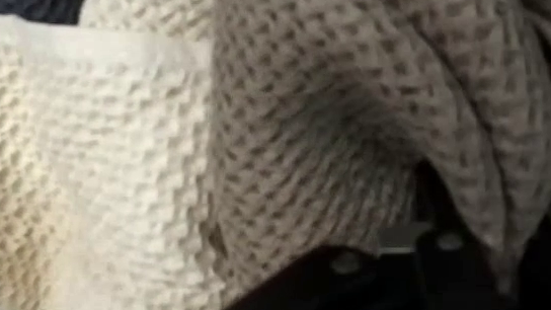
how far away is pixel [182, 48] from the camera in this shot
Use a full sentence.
Pixel [182, 48] is at a depth of 16.2 centimeters.
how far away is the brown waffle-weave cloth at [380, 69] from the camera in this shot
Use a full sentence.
The brown waffle-weave cloth at [380, 69] is at a depth of 11.9 centimeters.
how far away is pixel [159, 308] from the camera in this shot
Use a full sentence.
Pixel [159, 308] is at a depth of 17.3 centimeters.
